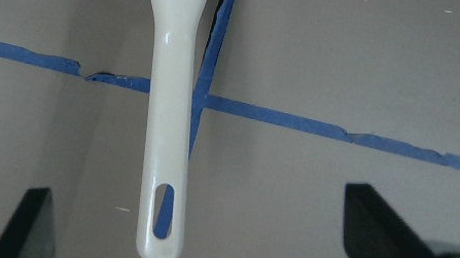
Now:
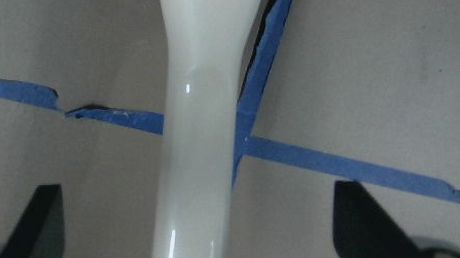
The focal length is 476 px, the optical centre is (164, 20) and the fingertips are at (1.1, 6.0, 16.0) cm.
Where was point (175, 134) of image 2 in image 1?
[157, 81]
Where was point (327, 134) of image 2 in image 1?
[259, 93]
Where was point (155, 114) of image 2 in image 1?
[145, 79]
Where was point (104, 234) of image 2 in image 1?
[109, 165]
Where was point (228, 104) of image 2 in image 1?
[190, 59]
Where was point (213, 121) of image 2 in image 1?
[180, 71]
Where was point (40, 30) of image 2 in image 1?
[70, 21]
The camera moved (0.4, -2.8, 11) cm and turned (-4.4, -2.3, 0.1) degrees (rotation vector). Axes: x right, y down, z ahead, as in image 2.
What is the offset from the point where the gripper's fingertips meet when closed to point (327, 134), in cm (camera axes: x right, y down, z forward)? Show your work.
Match in image 1: (259, 93)
Lens distortion: small
Corrected for the turn = (259, 93) rotated by (4.4, 2.3, -0.1) degrees = (278, 56)
Shift in y = 56 - 134 = -78 px
Pixels from centre = 56 - 20 = 36 px
Depth = (focal length * move down - pixels from centre * move ahead) / shift = (476 * (-2.8) - 36 * 11) / (-78) = (-1332.8 - 396) / (-78) = -1728.8 / (-78) = 22.2 cm
Right of the camera = (x - centre x) * depth / focal length = (327 - 164) * 22.2 / 476 = 7.6 cm
Down from the camera = (y - centre y) * depth / focal length = (134 - 20) * 22.2 / 476 = 5.3 cm
From the fingertips = (right, down, depth) - fingertips = (7.6, 5.3, 22.2) - (1.1, 6.0, 16.0) = (6.5, -0.7, 6.2) cm
Would the fingertips close on that exact spot? no
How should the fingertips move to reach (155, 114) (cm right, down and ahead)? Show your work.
Match in image 1: (145, 79)
Lens distortion: small
Corrected for the turn = (145, 79) rotated by (4.4, 2.3, -0.1) degrees = (164, 42)
Shift in y = 42 - 114 = -72 px
Pixels from centre = 42 - 20 = 22 px
Depth = (focal length * move down - pixels from centre * move ahead) / shift = (476 * (-2.8) - 22 * 11) / (-72) = (-1332.8 - 242) / (-72) = -1574.8 / (-72) = 21.9 cm
Right of the camera = (x - centre x) * depth / focal length = (155 - 164) * 21.9 / 476 = -0.4 cm
Down from the camera = (y - centre y) * depth / focal length = (114 - 20) * 21.9 / 476 = 4.3 cm
From the fingertips = (right, down, depth) - fingertips = (-0.4, 4.3, 21.9) - (1.1, 6.0, 16.0) = (-1.5, -1.7, 5.9) cm
Would the fingertips close on that exact spot? no
